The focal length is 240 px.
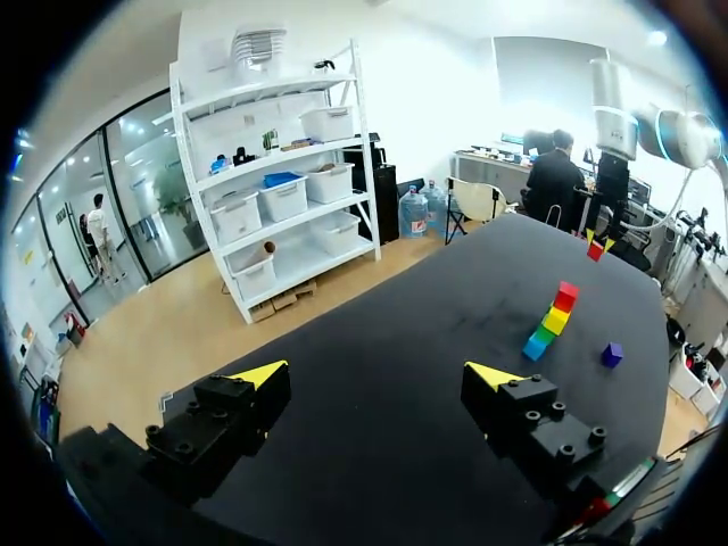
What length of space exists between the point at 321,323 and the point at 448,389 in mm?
246

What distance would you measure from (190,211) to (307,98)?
1904 millimetres

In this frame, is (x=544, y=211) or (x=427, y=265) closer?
(x=427, y=265)

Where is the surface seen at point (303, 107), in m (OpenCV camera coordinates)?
(-0.540, -1.289, 1.416)

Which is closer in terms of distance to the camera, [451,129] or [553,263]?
[553,263]

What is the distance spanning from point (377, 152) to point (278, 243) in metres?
1.073

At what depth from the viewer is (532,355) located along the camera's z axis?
0.994 ft

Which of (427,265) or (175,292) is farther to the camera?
(175,292)

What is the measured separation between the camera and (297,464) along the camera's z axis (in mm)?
215

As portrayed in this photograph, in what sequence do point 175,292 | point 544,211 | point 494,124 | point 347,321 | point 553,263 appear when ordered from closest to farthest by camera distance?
point 347,321
point 553,263
point 544,211
point 175,292
point 494,124

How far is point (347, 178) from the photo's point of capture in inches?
58.08

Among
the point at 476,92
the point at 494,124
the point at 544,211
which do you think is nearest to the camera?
the point at 544,211

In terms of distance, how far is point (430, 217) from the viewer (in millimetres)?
2138

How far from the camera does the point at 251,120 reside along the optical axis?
1.250 m

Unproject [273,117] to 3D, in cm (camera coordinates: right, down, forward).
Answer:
(-72.9, -115.7, 133.2)

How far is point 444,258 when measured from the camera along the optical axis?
56.2cm

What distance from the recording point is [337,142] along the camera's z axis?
127.7cm

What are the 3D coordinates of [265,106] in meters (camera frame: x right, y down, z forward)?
(-0.778, -1.226, 1.252)

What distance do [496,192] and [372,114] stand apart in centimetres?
131.6

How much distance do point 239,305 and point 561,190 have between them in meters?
2.434

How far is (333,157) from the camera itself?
176.5cm

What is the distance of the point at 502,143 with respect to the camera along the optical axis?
2.698m

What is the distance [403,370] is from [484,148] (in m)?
3.037
